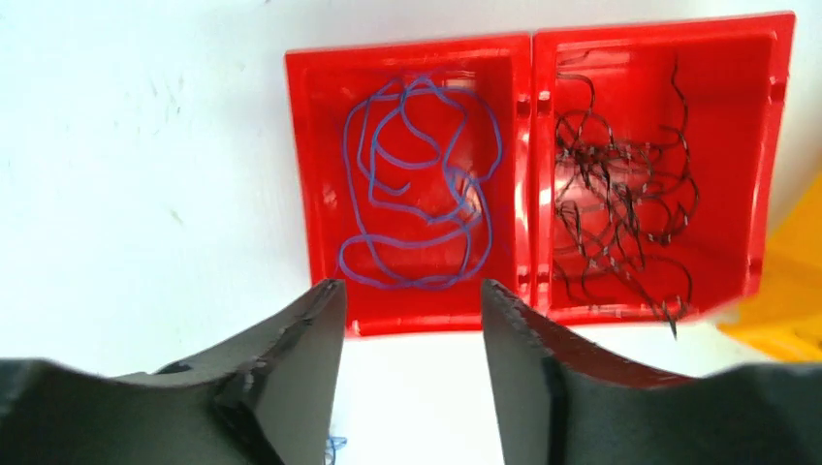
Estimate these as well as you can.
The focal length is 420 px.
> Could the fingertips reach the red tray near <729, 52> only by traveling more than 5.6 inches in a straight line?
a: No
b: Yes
b: Yes
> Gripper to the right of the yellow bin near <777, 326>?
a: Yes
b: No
b: No
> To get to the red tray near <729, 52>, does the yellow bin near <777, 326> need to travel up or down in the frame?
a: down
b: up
b: up
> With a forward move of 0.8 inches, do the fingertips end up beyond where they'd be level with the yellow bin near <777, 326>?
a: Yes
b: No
b: No
